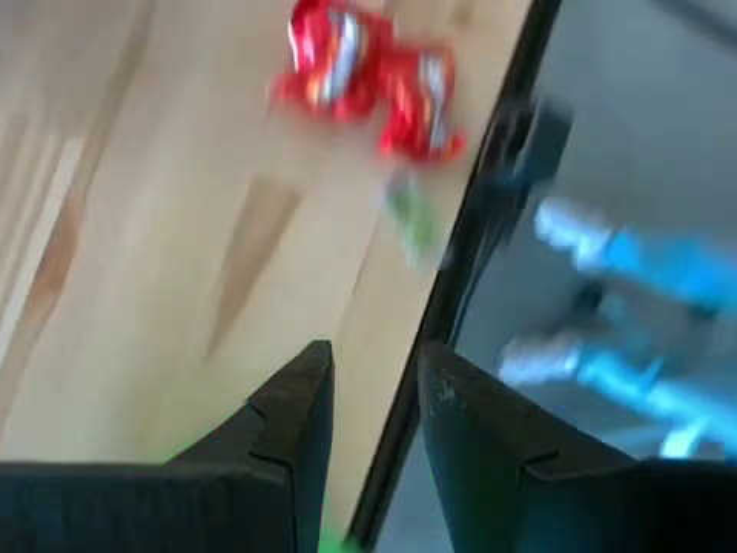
The small sweet at (340, 36): how do the jaws need to move on all three axes to get there (cm)? Use a full sentence. In the tool frame, the small sweet at (340, 36) is offset from the fingertips by 0.8 centimeters to the left, 9.1 centimeters up and 22.5 centimeters forward.
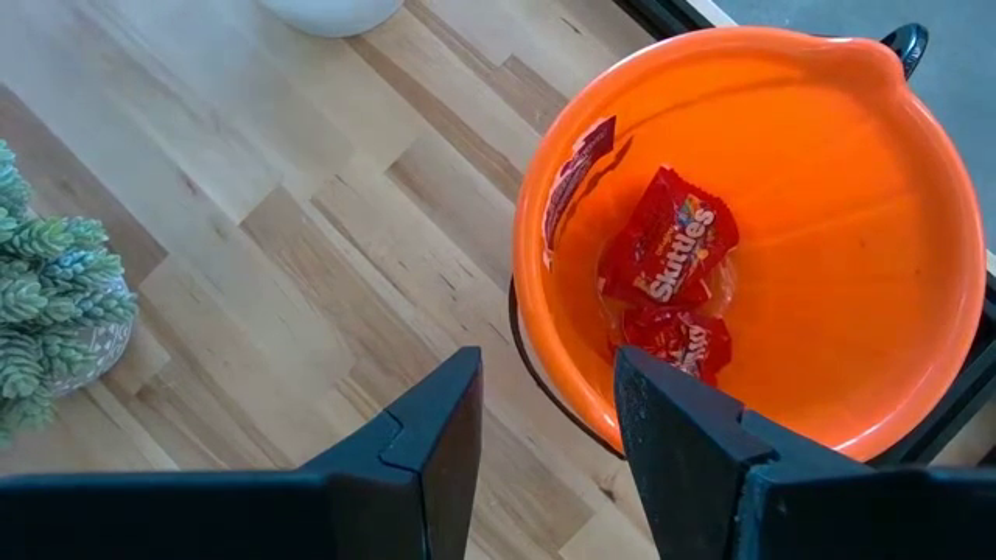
The round orange plastic bucket at (780, 111): how do the jaws need to move on all three axes to get there (cm)? Use a full sentence. In the tool frame, the round orange plastic bucket at (780, 111) is offset from the fingertips by 10.3 centimeters to the right, 4.8 centimeters up and 12.6 centimeters forward.
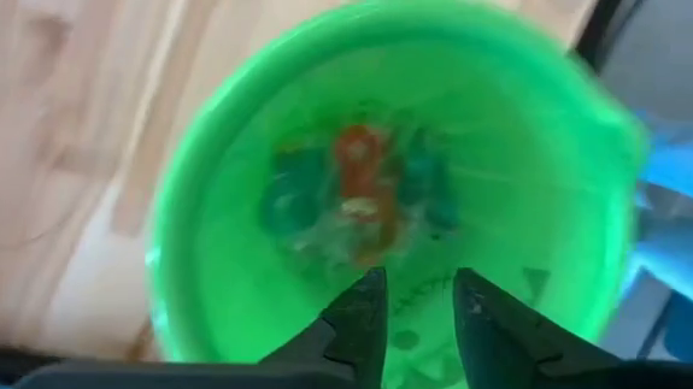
The green bucket at (442, 66): how do the jaws need to move on all three axes to get there (cm)? Use a full sentence. In the tool frame, the green bucket at (442, 66) is offset from the fingertips by 0.9 centimeters to the right, 5.9 centimeters up and 5.1 centimeters forward.
